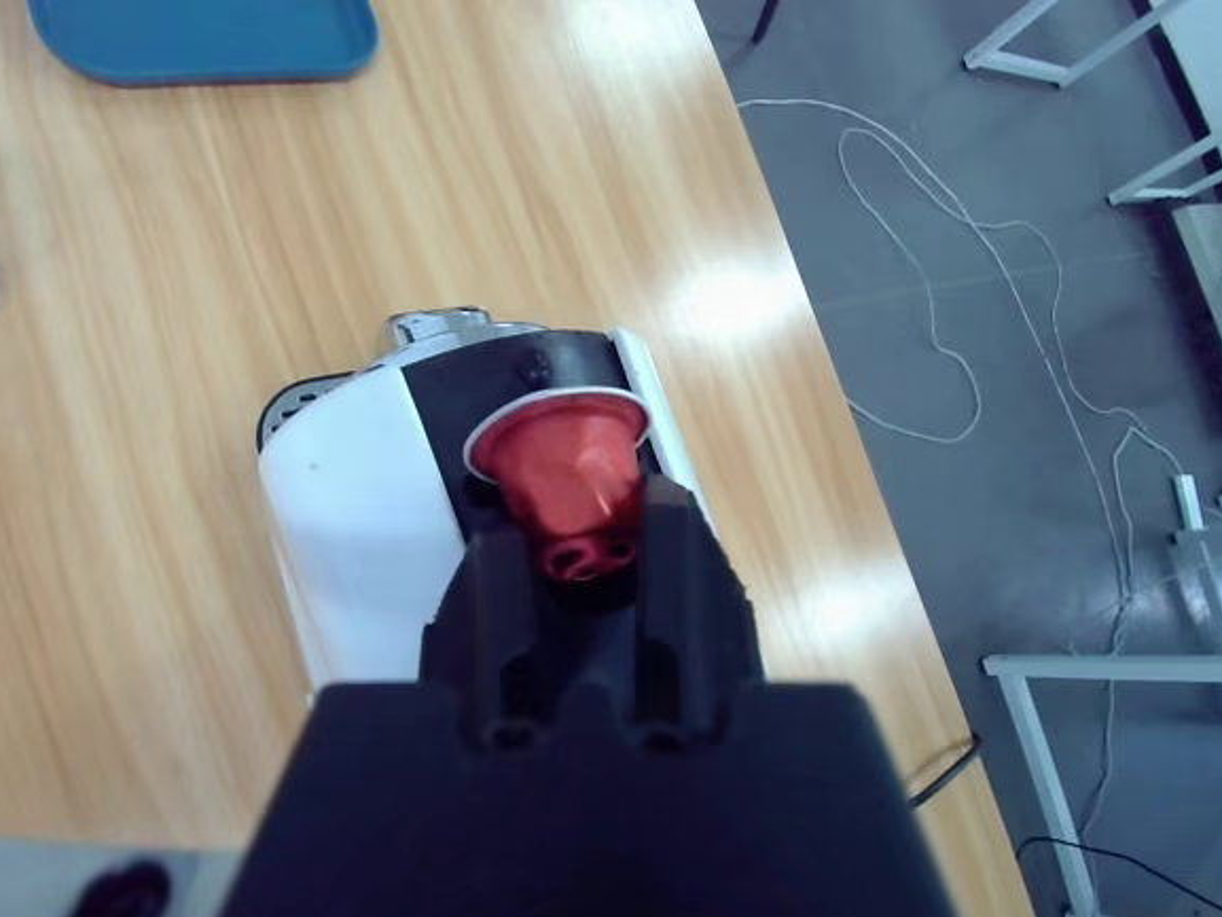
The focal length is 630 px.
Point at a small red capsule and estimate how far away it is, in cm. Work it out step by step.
Pixel: (555, 471)
Edge pixels: (555, 390), (555, 579)
Size in pixels = 579 - 390 = 189 px
Actual size ≈ 3.2 cm
Depth = focal length · actual size / size in pixels = 630 · 3.2 / 189 = 10.7 cm
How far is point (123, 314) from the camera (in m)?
0.289
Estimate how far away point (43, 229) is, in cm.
28.0
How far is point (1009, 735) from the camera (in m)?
1.654
